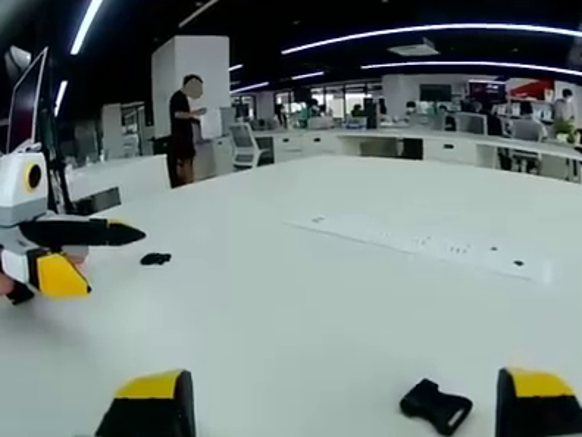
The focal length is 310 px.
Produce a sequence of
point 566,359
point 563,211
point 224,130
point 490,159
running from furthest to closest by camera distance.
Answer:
point 224,130
point 490,159
point 563,211
point 566,359

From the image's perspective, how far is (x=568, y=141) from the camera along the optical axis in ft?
9.661

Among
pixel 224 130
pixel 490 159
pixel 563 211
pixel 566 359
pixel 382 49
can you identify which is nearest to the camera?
pixel 566 359

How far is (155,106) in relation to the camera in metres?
4.820

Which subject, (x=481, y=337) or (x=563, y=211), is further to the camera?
(x=563, y=211)

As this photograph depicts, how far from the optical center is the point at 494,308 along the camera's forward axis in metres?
0.171

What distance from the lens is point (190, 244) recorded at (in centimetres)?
34.8

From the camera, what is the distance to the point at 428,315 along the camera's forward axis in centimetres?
18.0

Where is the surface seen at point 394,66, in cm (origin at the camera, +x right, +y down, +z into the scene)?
(163.8, -260.5, 461.5)

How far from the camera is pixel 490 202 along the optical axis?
39.8cm

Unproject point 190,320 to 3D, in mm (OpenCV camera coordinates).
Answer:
(-74, 70, 207)

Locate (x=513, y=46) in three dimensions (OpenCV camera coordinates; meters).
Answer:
(3.624, -3.130, 3.733)

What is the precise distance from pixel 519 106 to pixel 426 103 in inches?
60.35

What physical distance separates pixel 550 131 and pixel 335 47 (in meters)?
3.624

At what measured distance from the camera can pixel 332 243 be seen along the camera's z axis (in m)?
0.308

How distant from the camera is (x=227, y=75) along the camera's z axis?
15.503 feet

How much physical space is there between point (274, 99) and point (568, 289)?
5419 mm

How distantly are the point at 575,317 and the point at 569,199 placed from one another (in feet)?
1.358

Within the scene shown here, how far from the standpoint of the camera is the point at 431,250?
269mm

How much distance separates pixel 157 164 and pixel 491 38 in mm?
5216

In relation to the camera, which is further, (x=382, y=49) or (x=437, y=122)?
(x=382, y=49)

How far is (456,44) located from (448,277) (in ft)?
19.051

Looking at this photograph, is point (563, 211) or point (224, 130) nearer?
point (563, 211)
